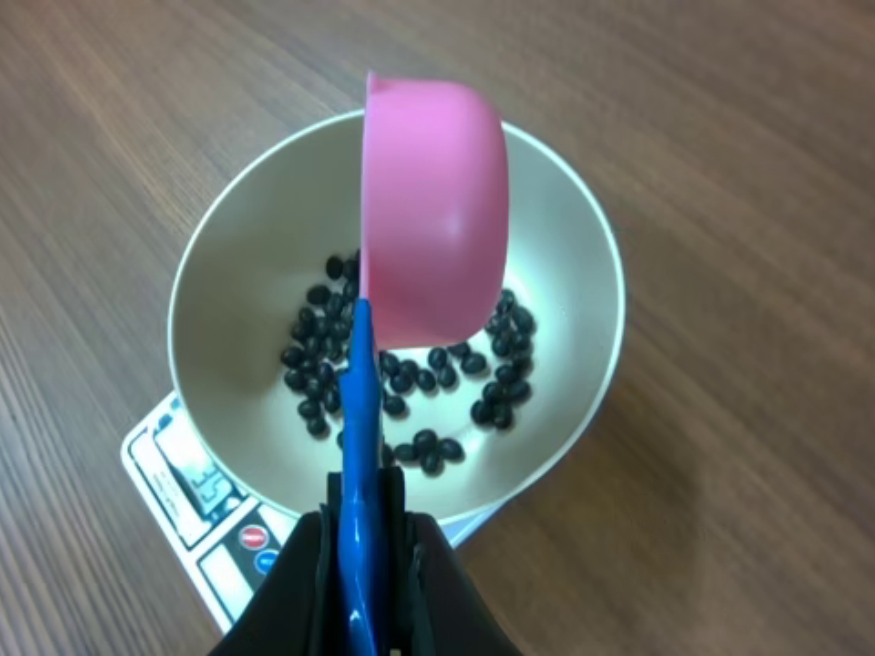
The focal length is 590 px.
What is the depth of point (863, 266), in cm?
28.1
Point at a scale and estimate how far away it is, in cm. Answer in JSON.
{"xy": [225, 531], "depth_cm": 28.2}
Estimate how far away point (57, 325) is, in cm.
37.0
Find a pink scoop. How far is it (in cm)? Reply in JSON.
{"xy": [432, 144], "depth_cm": 13.3}
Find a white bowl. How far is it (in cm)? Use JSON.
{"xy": [281, 221], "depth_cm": 26.9}
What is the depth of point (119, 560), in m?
0.307
